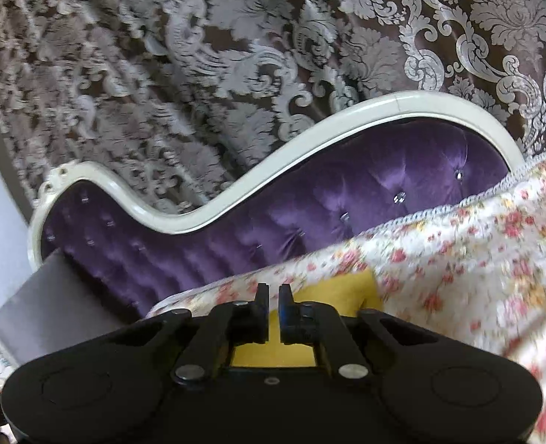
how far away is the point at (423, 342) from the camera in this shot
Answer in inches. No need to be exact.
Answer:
About 3 inches.
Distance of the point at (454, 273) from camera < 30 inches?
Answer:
Yes.
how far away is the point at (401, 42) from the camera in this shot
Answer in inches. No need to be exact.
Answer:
About 12 inches.
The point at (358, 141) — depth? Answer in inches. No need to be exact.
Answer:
About 15 inches.
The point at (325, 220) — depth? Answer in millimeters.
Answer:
About 443 millimeters.
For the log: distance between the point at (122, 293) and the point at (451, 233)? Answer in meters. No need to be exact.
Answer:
About 0.83 meters.
